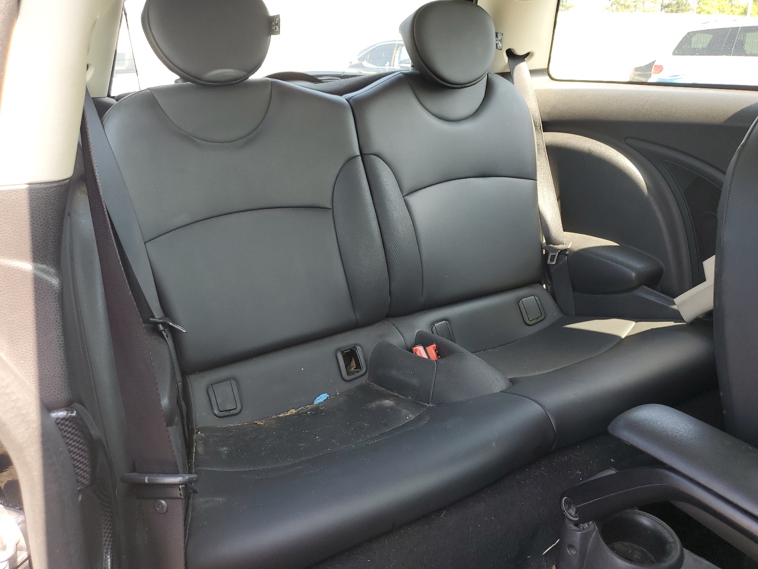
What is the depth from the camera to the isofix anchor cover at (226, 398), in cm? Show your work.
Edge pixels: (221, 381), (229, 415)
Physical span parallel to the image plane ≈ 6.9 cm
Span in the image = √((229 - 221)² + (415 - 381)²) = 35 px
Focal length ≈ 570 px
Depth = focal length × physical span / span in the image = 570 × 6.9 / 35 = 112.4 cm
